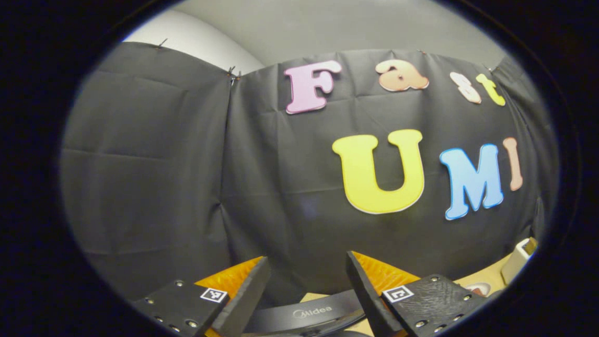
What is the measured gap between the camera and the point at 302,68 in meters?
0.769

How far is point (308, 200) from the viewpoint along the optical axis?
2.062 feet

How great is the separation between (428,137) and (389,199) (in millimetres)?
330

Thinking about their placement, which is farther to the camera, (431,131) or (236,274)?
(431,131)

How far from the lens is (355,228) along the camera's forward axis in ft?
1.813

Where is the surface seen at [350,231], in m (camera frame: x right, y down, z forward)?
(0.186, 0.265, 0.555)

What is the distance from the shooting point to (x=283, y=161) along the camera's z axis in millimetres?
700

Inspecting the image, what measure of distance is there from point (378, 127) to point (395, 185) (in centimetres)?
27.0

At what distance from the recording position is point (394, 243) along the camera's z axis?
0.492 meters

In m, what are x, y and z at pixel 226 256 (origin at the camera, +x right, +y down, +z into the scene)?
(-0.342, 0.450, 0.609)

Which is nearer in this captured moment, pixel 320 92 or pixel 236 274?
pixel 236 274

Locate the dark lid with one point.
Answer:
[308, 316]

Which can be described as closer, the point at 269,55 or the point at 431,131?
the point at 431,131

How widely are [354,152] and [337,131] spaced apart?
127mm

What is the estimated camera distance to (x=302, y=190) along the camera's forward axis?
645 mm

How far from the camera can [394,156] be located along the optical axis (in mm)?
559

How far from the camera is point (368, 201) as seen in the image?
551mm

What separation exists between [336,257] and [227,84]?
1294 mm
